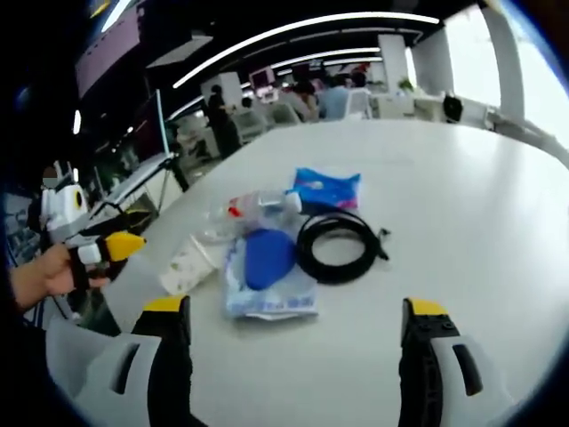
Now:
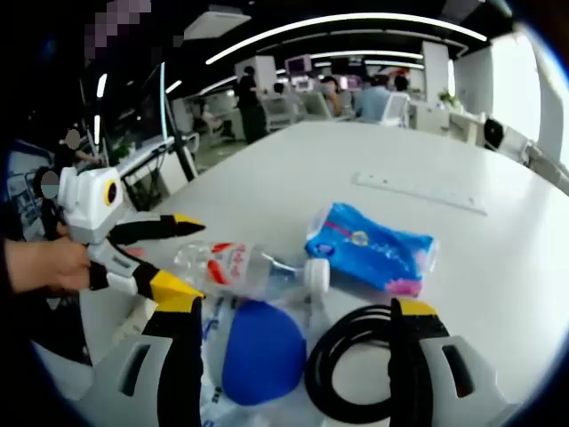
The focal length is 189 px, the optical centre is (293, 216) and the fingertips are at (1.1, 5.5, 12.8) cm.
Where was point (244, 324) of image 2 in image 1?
[253, 244]
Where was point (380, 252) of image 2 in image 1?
[330, 189]
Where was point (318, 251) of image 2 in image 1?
[291, 192]
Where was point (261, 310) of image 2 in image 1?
[263, 234]
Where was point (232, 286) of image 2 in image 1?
[246, 216]
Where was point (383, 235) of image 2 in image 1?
[332, 180]
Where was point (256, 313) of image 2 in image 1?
[260, 236]
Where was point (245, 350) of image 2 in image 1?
[257, 257]
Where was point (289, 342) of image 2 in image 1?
[284, 245]
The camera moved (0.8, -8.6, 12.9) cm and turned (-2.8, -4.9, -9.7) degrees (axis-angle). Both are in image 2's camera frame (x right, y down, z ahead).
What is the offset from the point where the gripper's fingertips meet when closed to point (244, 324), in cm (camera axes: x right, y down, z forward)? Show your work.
In image 1: (253, 244)
Lens distortion: too large to triangulate
Depth ≈ 15.6 cm
Right of the camera ≈ -4.8 cm
Down from the camera ≈ 10.4 cm
From the fingertips = (right, down, depth) - fingertips = (-4.8, 10.4, 15.6) - (1.1, 5.5, 12.8) = (-5.9, 4.9, 2.8) cm
If I closed now, would that point be between the fingertips? no
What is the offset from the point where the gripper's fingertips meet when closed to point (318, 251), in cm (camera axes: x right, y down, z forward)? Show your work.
In image 1: (291, 192)
Lens distortion: small
Without the rotation = (291, 192) rotated by (2.8, 4.9, 9.7) degrees = (312, 184)
Parallax in y = 184 - 251 = -67 px
Pixels from centre = 184 - 216 = -32 px
Depth = (focal length × move down - pixels from centre × move ahead) / parallax = (189 × (-8.6) - (-32) × 12.9) / (-67) = (-1625.4 - (-412.8)) / (-67) = -1212.6 / (-67) = 18.1 cm
Right of the camera = (x - centre x) × depth / focal length = (318 - 293) × 18.1 / 189 = 2.4 cm
Down from the camera = (y - centre y) × depth / focal length = (251 - 216) × 18.1 / 189 = 3.4 cm
From the fingertips = (right, down, depth) - fingertips = (2.4, 3.4, 18.1) - (1.1, 5.5, 12.8) = (1.3, -2.1, 5.3) cm
If I closed now, would that point be between the fingertips? no
